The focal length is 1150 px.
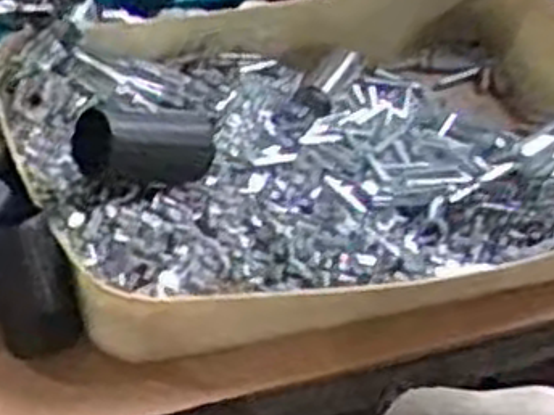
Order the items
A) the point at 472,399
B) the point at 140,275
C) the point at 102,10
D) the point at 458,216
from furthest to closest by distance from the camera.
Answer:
the point at 102,10 → the point at 458,216 → the point at 140,275 → the point at 472,399

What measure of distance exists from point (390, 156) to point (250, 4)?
131mm

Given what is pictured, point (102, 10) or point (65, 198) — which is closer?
point (65, 198)

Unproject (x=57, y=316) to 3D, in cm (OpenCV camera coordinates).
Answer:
(-9.7, 4.8, 50.3)

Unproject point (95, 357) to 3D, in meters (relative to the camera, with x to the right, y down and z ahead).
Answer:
(-0.081, 0.067, 0.506)

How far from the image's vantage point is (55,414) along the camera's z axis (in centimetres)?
49.0

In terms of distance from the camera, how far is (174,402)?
0.502m

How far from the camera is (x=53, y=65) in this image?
0.606 metres

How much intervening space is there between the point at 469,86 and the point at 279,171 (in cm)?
17.0

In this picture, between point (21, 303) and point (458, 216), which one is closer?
point (21, 303)

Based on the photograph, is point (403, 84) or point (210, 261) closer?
point (210, 261)

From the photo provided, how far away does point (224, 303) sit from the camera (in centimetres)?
49.2

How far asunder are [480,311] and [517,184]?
6.9 cm

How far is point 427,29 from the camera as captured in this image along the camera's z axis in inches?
28.14

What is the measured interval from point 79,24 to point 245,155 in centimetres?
12.1

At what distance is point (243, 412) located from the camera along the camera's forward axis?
51.6 centimetres

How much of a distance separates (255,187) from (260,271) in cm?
6.2

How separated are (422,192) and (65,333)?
18.9 centimetres

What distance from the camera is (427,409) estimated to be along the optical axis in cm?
39.1

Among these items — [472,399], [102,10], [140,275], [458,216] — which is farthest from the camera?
[102,10]

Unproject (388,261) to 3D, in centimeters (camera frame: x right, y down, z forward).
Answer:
(5.1, 2.5, 53.0)

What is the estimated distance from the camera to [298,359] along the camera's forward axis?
52.7 centimetres

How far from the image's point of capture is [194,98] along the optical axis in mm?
636
